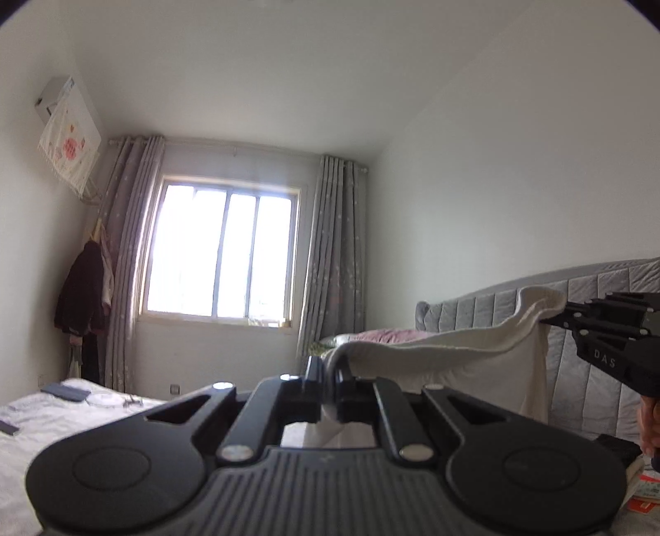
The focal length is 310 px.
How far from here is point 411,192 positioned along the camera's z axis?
2.251 m

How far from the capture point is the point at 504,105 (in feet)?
4.123

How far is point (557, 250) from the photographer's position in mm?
1000

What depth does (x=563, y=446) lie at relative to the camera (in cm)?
4.9

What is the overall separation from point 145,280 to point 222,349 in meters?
0.929

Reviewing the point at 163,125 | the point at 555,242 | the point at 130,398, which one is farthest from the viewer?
the point at 163,125

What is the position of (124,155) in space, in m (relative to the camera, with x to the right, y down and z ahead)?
(-1.937, -1.297, 2.298)

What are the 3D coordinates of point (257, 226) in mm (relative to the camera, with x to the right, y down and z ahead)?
(-657, -605, 2864)

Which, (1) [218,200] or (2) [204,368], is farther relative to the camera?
(1) [218,200]

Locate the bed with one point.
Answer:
[54, 417]

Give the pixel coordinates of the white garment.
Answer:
(461, 363)

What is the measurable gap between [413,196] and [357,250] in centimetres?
81.9

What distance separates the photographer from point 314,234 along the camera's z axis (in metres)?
2.706

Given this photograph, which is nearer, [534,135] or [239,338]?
[534,135]

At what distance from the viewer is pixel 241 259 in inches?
109.19

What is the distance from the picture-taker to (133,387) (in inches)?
83.20

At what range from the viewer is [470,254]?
5.151 ft

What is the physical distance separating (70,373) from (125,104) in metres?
2.303

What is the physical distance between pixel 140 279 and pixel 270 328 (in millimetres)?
1232

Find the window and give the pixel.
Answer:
(222, 256)
